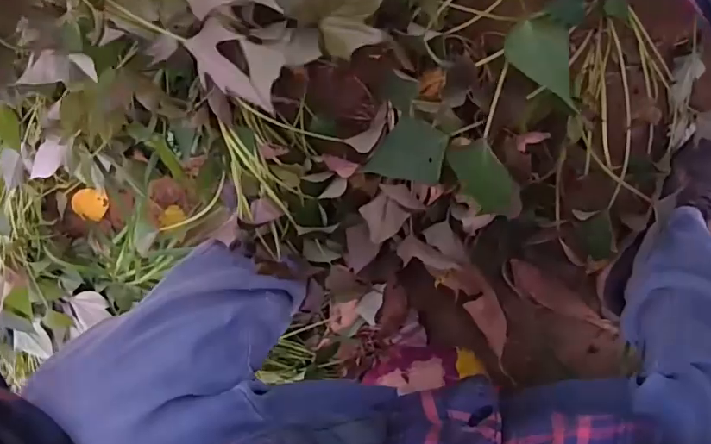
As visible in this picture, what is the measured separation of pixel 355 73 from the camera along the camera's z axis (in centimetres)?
49.8

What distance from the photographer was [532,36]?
0.330 m

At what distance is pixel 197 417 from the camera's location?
287mm

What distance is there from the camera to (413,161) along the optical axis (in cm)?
49.3

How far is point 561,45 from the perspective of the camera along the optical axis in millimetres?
324

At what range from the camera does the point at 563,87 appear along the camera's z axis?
329 millimetres

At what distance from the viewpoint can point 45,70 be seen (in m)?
0.399
